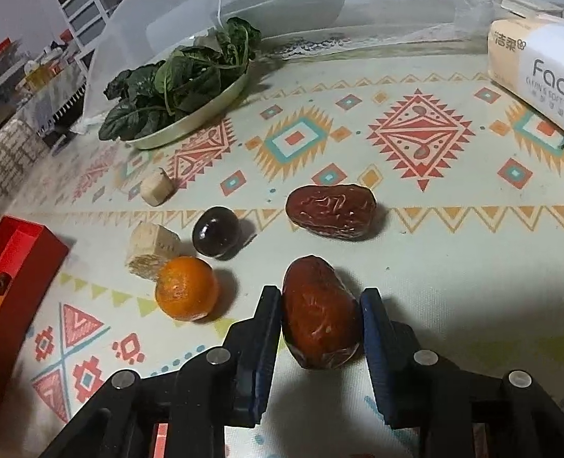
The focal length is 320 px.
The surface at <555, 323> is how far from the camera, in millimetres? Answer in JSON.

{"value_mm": 91}

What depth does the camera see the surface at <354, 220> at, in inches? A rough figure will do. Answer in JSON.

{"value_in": 6}

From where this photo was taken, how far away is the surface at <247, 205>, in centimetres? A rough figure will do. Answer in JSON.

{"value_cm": 20}

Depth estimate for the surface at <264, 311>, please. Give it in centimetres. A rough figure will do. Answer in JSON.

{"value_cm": 10}

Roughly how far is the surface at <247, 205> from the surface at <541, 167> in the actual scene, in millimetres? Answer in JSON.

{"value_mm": 182}

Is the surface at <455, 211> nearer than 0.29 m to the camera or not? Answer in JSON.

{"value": true}

